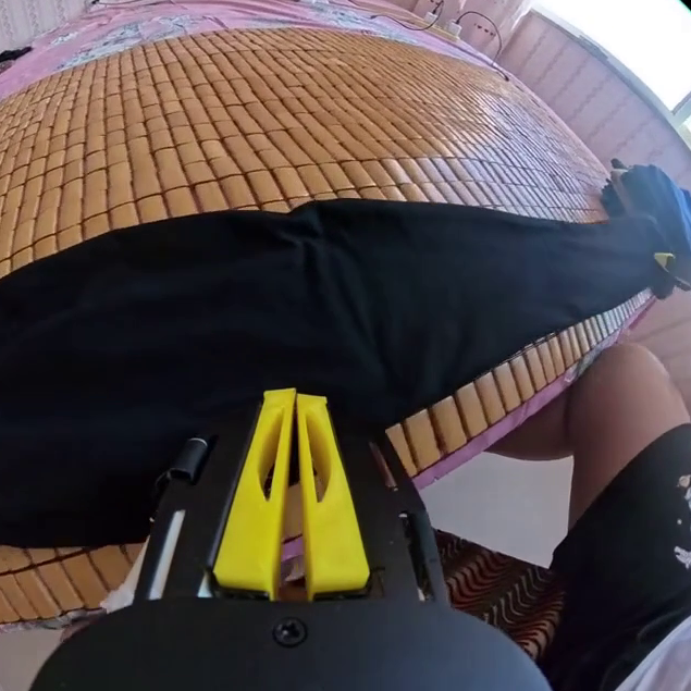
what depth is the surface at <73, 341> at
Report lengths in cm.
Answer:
about 14.3cm
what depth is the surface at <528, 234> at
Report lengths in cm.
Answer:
about 33.1cm
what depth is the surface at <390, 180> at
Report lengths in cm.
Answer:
about 29.6cm
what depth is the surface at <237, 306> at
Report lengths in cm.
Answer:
about 18.6cm
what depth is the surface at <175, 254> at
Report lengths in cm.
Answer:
about 18.4cm
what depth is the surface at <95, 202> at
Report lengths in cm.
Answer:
about 19.6cm
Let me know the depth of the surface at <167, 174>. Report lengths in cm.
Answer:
about 22.7cm
